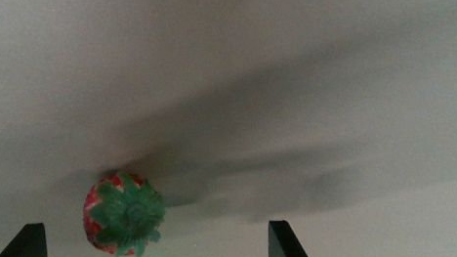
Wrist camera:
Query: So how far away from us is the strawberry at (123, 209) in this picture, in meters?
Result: 0.148m
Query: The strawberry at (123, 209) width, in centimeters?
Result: 3.1cm
